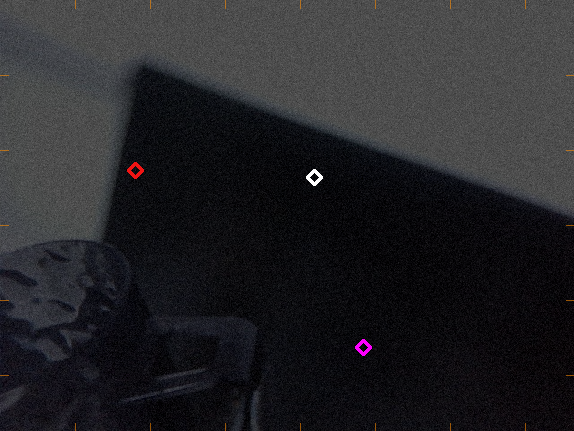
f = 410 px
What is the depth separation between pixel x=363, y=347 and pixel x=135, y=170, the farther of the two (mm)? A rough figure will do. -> 45 millimetres
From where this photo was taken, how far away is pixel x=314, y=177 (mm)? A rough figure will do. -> 260 millimetres
